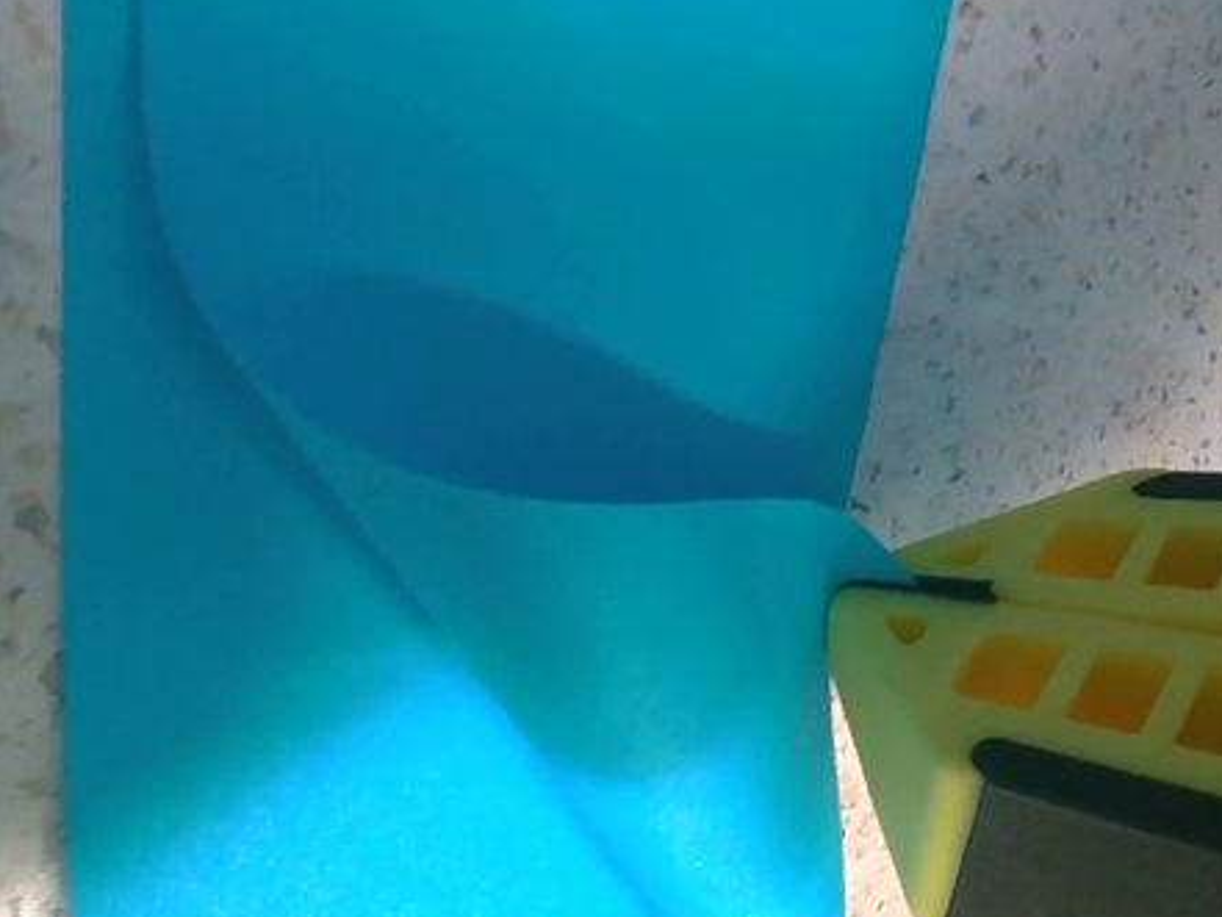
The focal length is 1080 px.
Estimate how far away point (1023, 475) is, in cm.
17.5
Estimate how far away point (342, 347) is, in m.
0.103
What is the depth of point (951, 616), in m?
0.124
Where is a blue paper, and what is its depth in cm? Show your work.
Pixel: (480, 256)
Opposite edges: (67, 538), (868, 538)
Span in the image = 868 − 67 = 801 px
Real span ≈ 8.8 cm
Depth = focal length × real span ÷ span in the image = 1080 × 8.8 ÷ 801 = 11.9 cm
